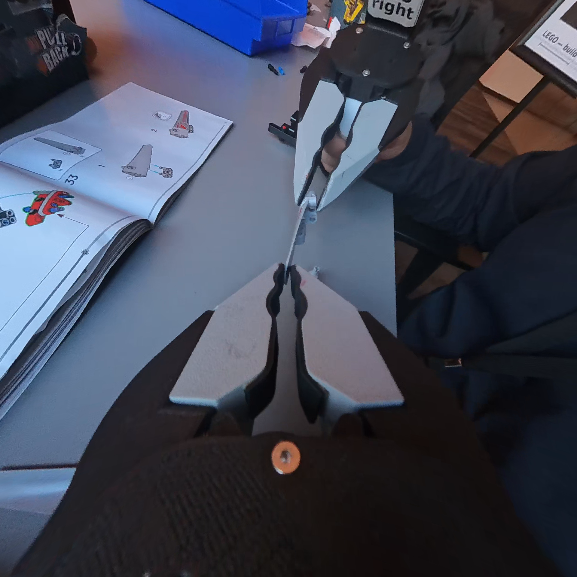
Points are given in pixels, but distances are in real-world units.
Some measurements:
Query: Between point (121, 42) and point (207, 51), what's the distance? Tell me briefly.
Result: 12.4 centimetres
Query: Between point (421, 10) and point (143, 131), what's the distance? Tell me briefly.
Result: 26.1 centimetres
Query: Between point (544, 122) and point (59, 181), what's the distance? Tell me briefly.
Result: 626.7 centimetres
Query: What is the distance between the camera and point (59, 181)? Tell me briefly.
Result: Estimated at 18.8 centimetres.
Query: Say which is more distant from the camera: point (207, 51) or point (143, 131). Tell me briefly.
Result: Point (207, 51), by depth.
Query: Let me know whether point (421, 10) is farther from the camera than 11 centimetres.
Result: Yep.
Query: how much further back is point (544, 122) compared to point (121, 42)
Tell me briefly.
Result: Around 358.4 centimetres deeper.
